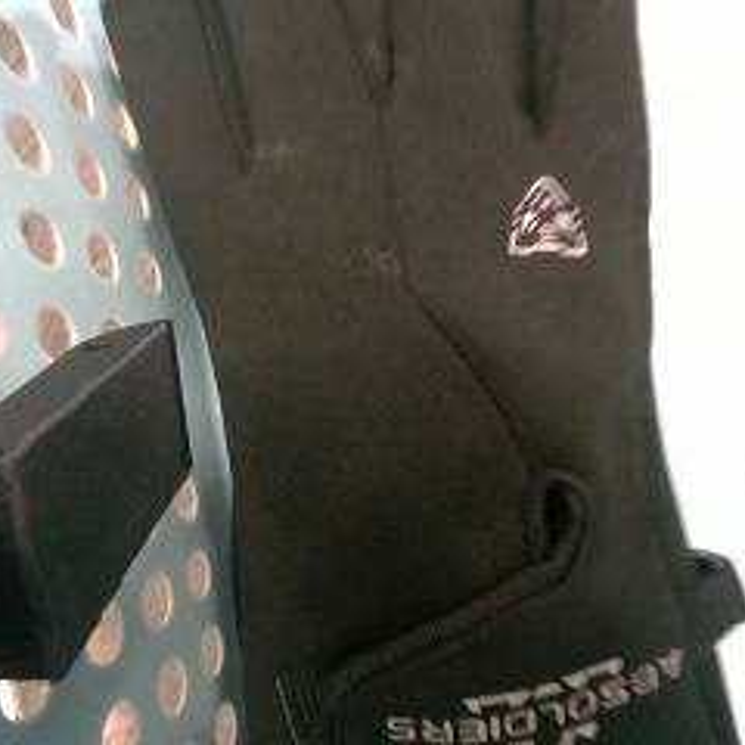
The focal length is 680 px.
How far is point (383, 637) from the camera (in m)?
0.110
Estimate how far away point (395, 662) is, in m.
0.107
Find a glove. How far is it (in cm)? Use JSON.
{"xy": [395, 144], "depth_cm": 11.2}
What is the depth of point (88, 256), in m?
0.114
